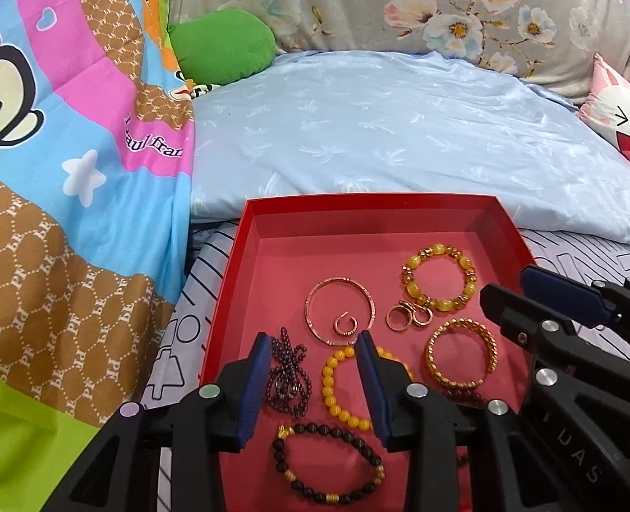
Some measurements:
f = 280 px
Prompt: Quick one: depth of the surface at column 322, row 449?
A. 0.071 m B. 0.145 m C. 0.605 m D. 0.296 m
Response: B

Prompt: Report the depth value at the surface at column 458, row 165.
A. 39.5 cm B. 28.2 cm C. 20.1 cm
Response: B

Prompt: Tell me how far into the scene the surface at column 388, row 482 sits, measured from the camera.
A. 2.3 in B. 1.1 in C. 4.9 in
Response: C

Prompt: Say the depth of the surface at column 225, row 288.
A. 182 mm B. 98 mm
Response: A

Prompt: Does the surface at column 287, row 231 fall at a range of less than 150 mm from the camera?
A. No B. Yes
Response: A

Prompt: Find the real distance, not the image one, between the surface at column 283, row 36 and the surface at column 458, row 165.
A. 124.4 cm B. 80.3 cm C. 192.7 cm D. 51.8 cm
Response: B

